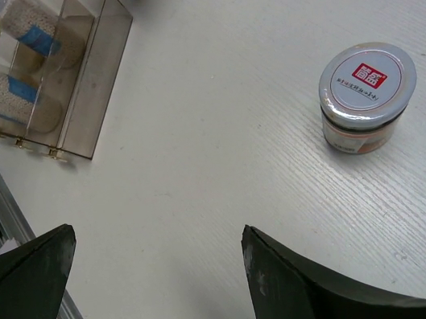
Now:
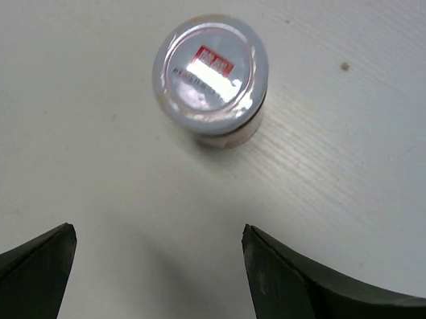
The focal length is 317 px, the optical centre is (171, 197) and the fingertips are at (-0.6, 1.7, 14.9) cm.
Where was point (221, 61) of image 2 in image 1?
[376, 74]
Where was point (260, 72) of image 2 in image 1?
[408, 85]
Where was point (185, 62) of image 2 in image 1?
[348, 73]
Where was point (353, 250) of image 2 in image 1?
out of view
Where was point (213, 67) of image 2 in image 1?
[369, 78]
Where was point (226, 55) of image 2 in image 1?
[381, 70]
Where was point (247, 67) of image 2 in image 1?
[397, 80]
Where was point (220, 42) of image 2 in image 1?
[377, 62]
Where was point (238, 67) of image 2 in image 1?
[390, 79]
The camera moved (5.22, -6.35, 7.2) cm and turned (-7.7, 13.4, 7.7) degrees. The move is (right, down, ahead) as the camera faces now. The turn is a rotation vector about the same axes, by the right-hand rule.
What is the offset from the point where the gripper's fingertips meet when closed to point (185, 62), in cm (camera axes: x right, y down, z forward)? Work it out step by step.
Same point in image 1: (348, 73)
Lens distortion: small
Corrected for the turn = (348, 73) rotated by (7.7, -13.4, -7.7) degrees = (249, 17)
Shift in x = 249 - 185 = 64 px
Pixels from centre = 249 - 171 = 78 px
Depth = (focal length × move right - pixels from centre × move ahead) / shift = (317 × 5.22 - 78 × 7.2) / 64 = (1654.74 - 561.6) / 64 = 1093.14 / 64 = 17.1 cm
Right of the camera = (x - centre x) × depth / focal length = (185 - 171) × 17.1 / 317 = 0.8 cm
Down from the camera = (y - centre y) × depth / focal length = (62 - 197) × 17.1 / 317 = -7.3 cm
From the fingertips = (right, down, depth) - fingertips = (0.8, -7.3, 17.1) - (-0.6, 1.7, 14.9) = (1.4, -9.0, 2.2) cm
Between the fingers? no
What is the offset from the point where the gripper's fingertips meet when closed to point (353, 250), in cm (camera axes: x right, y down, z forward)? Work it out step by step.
Same point in image 1: out of view, so can't triangulate
Depth ≈ 23.7 cm
Right of the camera = (x - centre x) × depth / focal length = (353 - 171) × 23.7 / 317 = 13.6 cm
Down from the camera = (y - centre y) × depth / focal length = (250 - 197) × 23.7 / 317 = 4.0 cm
From the fingertips = (right, down, depth) - fingertips = (13.6, 4.0, 23.7) - (-0.6, 1.7, 14.9) = (14.2, 2.3, 8.8) cm
Between the fingers? no
